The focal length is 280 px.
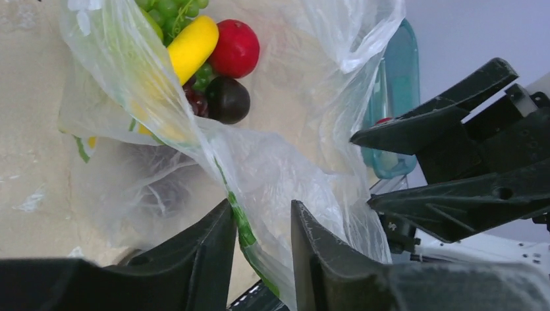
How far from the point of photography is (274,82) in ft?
1.607

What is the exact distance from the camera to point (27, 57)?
271mm

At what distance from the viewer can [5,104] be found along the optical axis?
26.1 centimetres

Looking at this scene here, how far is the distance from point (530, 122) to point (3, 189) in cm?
43.3

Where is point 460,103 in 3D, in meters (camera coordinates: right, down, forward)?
(0.134, -0.037, 0.201)

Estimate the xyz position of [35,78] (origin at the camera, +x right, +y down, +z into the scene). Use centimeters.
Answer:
(-23.2, -7.4, 27.5)

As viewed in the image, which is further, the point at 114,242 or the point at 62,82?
the point at 114,242

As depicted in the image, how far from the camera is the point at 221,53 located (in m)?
0.356

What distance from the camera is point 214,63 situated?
0.367m

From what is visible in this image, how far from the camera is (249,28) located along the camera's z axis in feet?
1.206

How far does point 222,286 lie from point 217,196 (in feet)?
1.024

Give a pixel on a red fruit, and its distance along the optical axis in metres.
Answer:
[235,49], 0.355 metres

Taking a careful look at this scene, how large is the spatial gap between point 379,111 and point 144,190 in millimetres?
597

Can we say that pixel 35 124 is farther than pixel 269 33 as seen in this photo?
No

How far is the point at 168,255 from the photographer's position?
7.6 cm

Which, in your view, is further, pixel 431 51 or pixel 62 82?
pixel 431 51

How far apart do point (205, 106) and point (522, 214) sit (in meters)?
0.304

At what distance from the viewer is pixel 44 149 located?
280 mm
